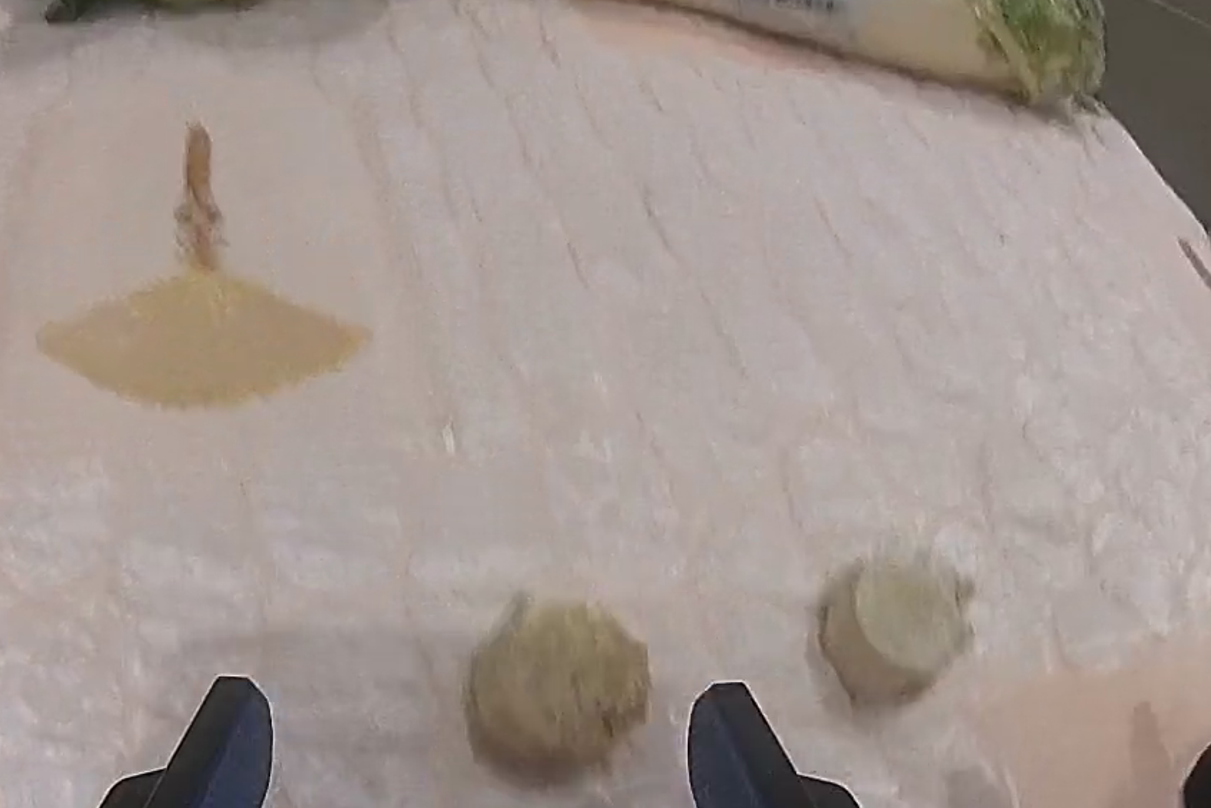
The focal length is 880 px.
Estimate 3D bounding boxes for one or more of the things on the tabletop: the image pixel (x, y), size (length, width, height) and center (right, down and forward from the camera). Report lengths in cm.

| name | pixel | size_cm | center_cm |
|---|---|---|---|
| beige ginger piece | [555, 688] | [2.8, 2.8, 1.5] | [-0.8, 4.9, 14.2] |
| beige ginger piece | [891, 624] | [2.6, 2.5, 1.9] | [5.7, 4.3, 16.5] |

